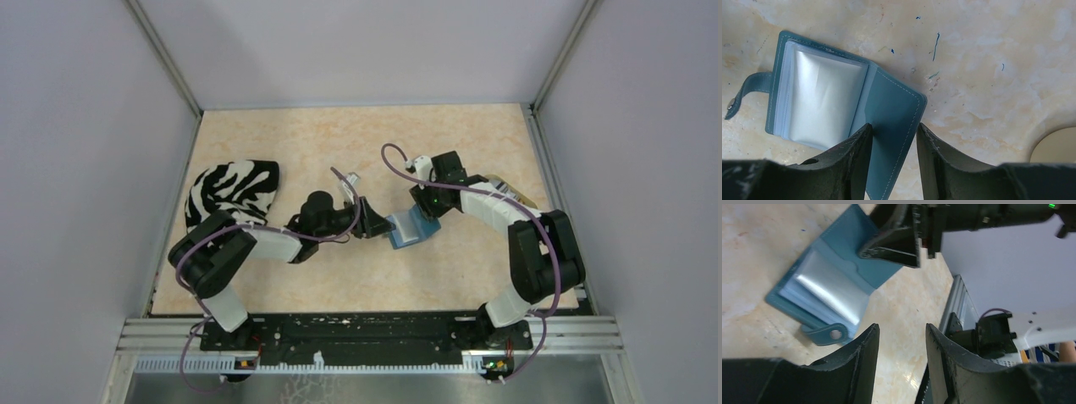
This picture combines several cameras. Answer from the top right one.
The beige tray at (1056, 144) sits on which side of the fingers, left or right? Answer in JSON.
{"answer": "right"}
